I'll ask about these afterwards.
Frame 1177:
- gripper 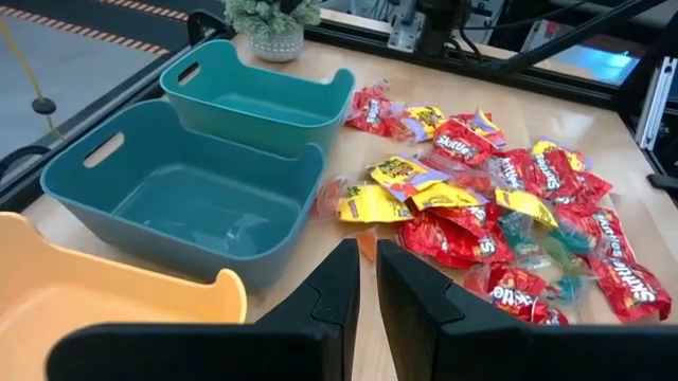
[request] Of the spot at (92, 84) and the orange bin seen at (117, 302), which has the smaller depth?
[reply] orange bin seen at (117, 302)
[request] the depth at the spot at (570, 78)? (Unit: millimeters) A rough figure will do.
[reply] 639
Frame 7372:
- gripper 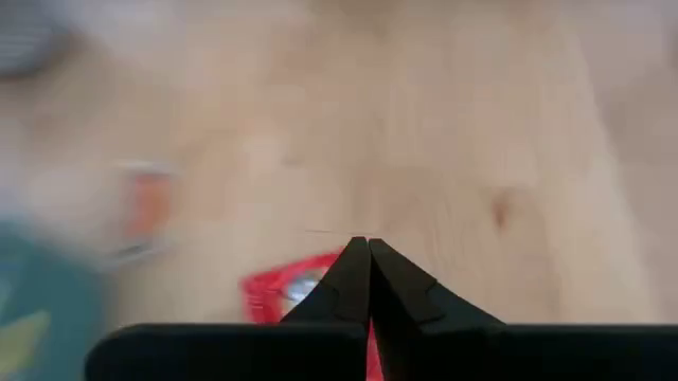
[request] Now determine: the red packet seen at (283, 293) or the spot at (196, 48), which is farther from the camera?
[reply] spot at (196, 48)
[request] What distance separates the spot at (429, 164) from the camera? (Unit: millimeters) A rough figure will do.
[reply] 196
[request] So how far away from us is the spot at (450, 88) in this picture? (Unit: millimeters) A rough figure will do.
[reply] 216
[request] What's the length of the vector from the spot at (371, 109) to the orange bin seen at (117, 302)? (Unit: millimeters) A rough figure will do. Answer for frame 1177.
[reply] 382
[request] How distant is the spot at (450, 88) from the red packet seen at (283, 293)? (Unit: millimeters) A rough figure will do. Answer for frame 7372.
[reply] 158
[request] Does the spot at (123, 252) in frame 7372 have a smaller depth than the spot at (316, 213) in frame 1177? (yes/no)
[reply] Yes
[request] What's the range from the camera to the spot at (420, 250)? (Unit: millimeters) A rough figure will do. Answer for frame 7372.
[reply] 176
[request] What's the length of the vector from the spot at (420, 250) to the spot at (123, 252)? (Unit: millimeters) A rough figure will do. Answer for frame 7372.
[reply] 161
